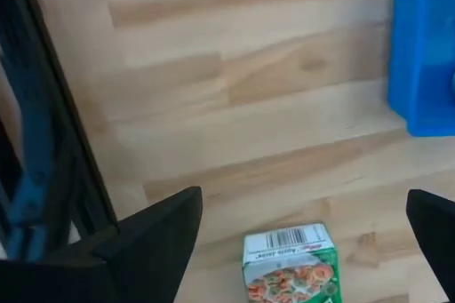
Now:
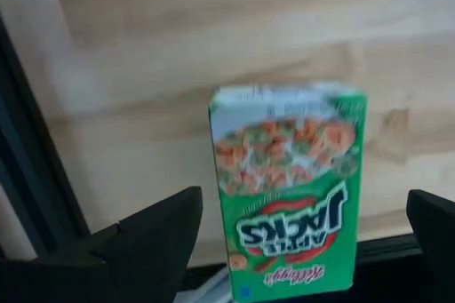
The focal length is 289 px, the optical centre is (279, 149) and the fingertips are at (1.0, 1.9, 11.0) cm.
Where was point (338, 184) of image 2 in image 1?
[327, 299]
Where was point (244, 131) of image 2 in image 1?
[264, 277]
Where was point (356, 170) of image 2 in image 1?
[337, 290]
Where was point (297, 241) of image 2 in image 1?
out of view
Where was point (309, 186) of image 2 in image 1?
[308, 302]
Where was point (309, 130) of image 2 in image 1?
[303, 272]
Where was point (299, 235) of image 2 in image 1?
out of view
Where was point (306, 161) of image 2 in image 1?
[304, 289]
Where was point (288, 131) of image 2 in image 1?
[291, 274]
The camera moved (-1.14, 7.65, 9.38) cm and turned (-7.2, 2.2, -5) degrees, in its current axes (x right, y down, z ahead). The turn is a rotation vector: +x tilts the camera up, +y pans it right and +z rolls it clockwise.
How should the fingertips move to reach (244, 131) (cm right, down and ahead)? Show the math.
Match in image 1: (264, 277)
Lens distortion: small
Without the rotation = (264, 277) rotated by (7.2, -2.2, 5) degrees = (245, 234)
Parallax in y = 234 - 131 = 103 px
Pixels from centre = 234 - 149 = 85 px
Depth = (focal length * move down - pixels from centre * move ahead) / parallax = (289 * 7.65 - 85 * 9.38) / 103 = (2210.85 - 797.3) / 103 = 1413.55 / 103 = 13.7 cm
Right of the camera = (x - centre x) * depth / focal length = (244 - 279) * 13.7 / 289 = -1.7 cm
Down from the camera = (y - centre y) * depth / focal length = (131 - 149) * 13.7 / 289 = -0.9 cm
From the fingertips = (right, down, depth) - fingertips = (-1.7, -0.9, 13.7) - (1.0, 1.9, 11.0) = (-2.7, -2.8, 2.7) cm
Between the fingers? no
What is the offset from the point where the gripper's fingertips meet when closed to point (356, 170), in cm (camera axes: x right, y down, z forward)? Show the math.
Match in image 1: (337, 290)
Lens distortion: small
Without the rotation = (337, 290) rotated by (7.2, -2.2, 5) degrees = (313, 250)
Parallax in y = 250 - 170 = 80 px
Pixels from centre = 250 - 149 = 101 px
Depth = (focal length * move down - pixels from centre * move ahead) / parallax = (289 * 7.65 - 101 * 9.38) / 80 = (2210.85 - 947.38) / 80 = 1263.47 / 80 = 15.8 cm
Right of the camera = (x - centre x) * depth / focal length = (356 - 279) * 15.8 / 289 = 4.2 cm
Down from the camera = (y - centre y) * depth / focal length = (170 - 149) * 15.8 / 289 = 1.1 cm
From the fingertips = (right, down, depth) - fingertips = (4.2, 1.1, 15.8) - (1.0, 1.9, 11.0) = (3.2, -0.8, 4.8) cm
Between the fingers? no
